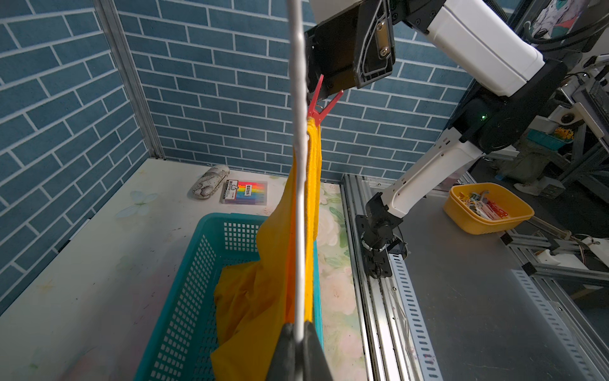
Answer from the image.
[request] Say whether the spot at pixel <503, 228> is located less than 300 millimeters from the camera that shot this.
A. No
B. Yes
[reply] A
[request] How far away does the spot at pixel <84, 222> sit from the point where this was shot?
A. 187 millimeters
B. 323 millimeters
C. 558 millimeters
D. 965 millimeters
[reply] C
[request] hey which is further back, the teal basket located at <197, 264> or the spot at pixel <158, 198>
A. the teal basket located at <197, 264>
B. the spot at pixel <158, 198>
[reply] B
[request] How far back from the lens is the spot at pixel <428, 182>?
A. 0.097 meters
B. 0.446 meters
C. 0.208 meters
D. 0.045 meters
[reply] B
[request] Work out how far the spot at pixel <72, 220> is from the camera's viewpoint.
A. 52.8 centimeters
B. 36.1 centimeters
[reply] A
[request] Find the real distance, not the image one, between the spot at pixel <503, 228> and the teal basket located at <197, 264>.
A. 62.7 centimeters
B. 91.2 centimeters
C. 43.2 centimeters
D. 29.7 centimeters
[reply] B
